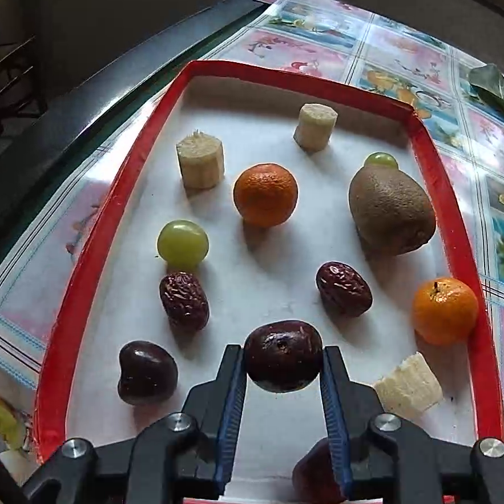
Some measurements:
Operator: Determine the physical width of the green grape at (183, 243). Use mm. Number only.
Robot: 25
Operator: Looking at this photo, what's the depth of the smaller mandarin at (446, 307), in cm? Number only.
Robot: 16.2
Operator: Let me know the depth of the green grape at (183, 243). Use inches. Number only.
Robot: 6.6
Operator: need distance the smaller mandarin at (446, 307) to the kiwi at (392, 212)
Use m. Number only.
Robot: 0.059
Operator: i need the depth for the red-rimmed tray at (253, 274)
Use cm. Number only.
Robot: 18.5
